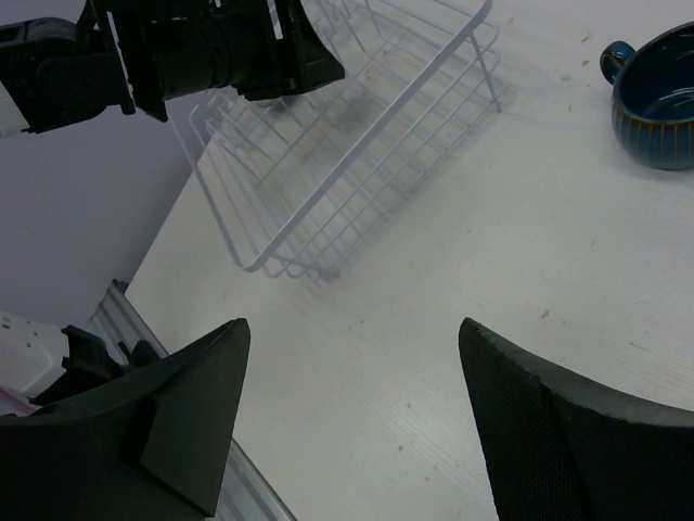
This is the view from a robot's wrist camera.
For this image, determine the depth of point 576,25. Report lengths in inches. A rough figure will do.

I'd say 16 in.

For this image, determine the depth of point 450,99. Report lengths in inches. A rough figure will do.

I'd say 18 in.

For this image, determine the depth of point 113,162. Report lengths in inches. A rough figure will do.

I'd say 27 in.

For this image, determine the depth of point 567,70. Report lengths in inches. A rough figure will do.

I'd say 15 in.

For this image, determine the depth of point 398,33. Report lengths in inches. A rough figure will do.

I'd say 21 in.

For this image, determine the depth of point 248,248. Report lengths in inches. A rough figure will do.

I'd say 22 in.

